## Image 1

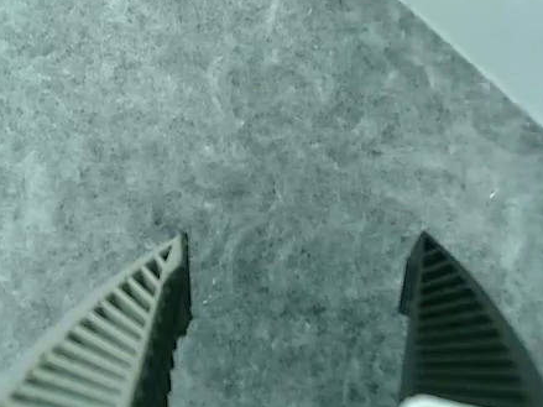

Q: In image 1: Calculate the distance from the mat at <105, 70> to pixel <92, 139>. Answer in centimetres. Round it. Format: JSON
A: {"answer_cm": 2}
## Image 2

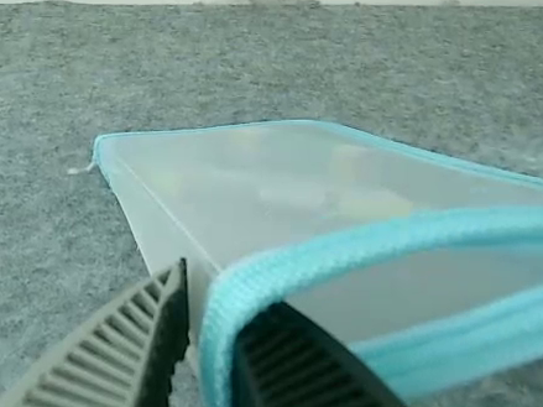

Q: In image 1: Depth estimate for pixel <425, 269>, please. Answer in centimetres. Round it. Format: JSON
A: {"answer_cm": 14}
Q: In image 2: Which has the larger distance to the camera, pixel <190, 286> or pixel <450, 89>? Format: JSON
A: {"answer": "pixel <450, 89>"}
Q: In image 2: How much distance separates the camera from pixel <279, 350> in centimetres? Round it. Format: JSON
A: {"answer_cm": 10}
